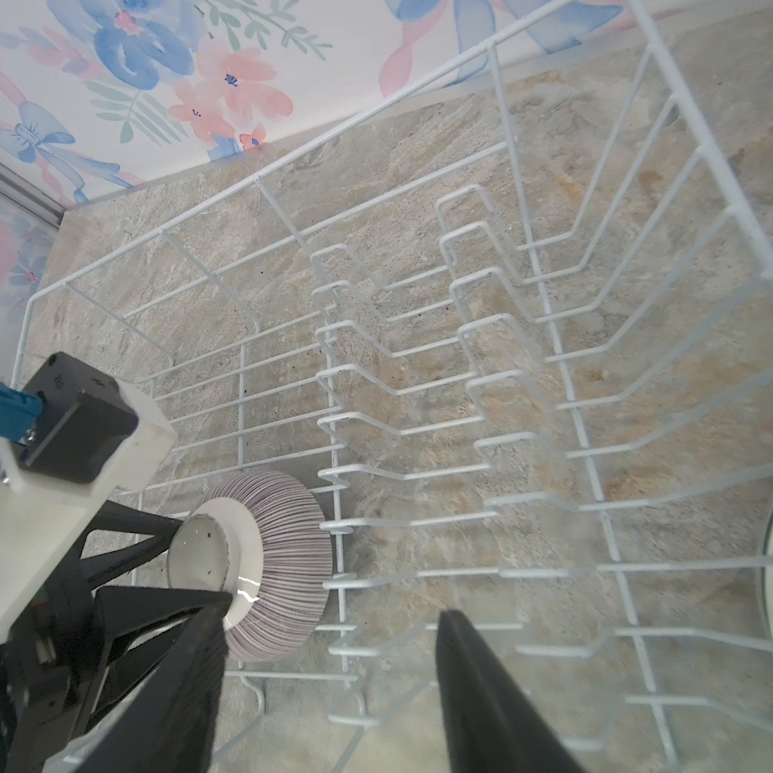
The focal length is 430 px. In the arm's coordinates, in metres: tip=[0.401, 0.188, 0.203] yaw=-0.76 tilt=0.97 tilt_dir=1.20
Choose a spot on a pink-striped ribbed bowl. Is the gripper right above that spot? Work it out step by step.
Pink-striped ribbed bowl: at (288, 535)
Going straight down, the gripper lands at: (483, 600)
Offset right in the image ≈ -0.093 m
Offset up in the image ≈ 0.033 m
Image right, in the arm's axes = (cos(yaw), sin(yaw)) = (cos(-0.76), sin(-0.76)) = (0.725, -0.689)
Image up, in the arm's axes = (-sin(yaw), cos(yaw)) = (0.689, 0.725)
Move = offset right × image right + offset up × image up = -0.093 × (0.725, -0.689) + 0.033 × (0.689, 0.725) = (-0.045, 0.088) m
Target = tip + move = (0.401, 0.188) + (-0.045, 0.088) = (0.356, 0.276) m
Distance to move = √((-0.045)² + 0.088²) = 0.099 m
Lined up (within 0.02 m)? 0.099 ≥ 0.02, so no
